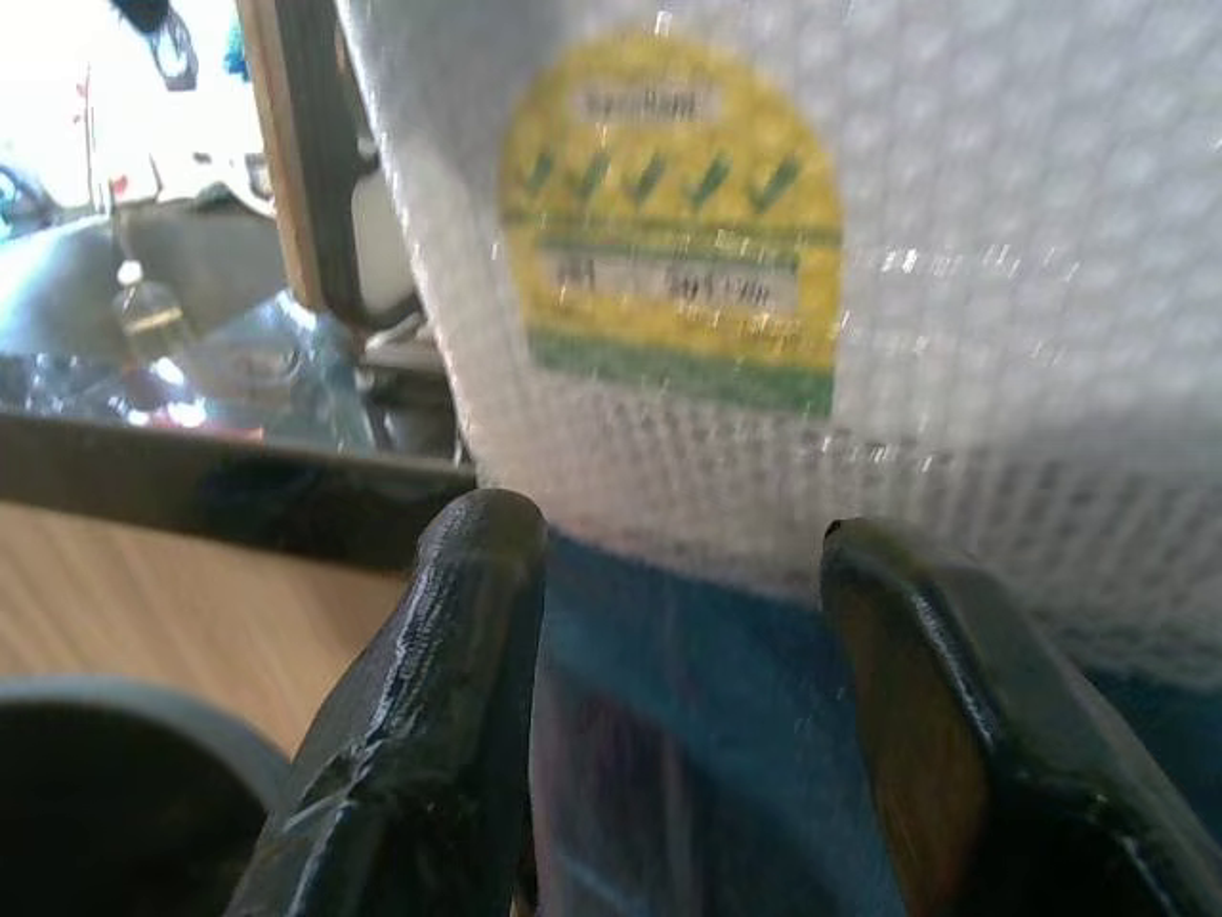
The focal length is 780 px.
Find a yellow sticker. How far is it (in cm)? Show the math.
Position in the image: (669, 213)
Opposite edges: (657, 379), (690, 37)
Apparent size = sqrt((690 - 657)^2 + (379 - 37)^2) = 344 px
Actual size: about 7.5 cm
Depth = focal length * actual size / apparent size = 780 * 7.5 / 344 = 17.0 cm
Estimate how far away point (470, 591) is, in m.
0.07
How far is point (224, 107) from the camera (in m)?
0.85
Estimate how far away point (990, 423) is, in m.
0.16
